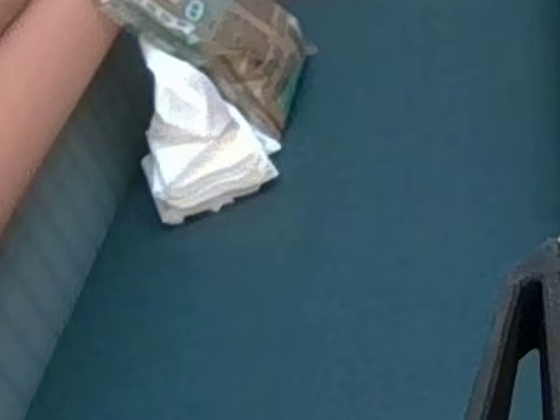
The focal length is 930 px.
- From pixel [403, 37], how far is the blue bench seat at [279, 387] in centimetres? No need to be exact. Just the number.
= 62
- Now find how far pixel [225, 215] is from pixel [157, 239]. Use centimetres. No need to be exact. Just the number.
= 8
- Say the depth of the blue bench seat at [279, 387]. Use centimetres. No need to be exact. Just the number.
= 83
